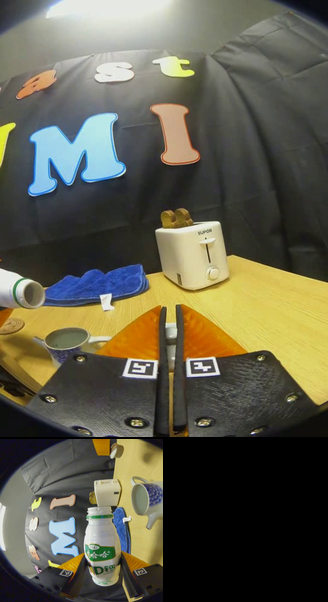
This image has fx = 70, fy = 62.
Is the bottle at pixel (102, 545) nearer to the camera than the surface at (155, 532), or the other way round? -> The bottle at pixel (102, 545)
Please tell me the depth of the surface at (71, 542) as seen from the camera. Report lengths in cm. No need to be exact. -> 57 centimeters
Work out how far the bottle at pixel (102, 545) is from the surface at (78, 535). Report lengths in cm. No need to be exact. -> 49 centimeters
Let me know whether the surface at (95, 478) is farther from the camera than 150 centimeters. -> No
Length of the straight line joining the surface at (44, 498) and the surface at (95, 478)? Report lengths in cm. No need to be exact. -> 68 centimeters
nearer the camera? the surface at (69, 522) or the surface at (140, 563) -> The surface at (140, 563)
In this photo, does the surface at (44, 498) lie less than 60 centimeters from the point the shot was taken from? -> No
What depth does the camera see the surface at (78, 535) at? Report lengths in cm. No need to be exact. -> 56 centimeters
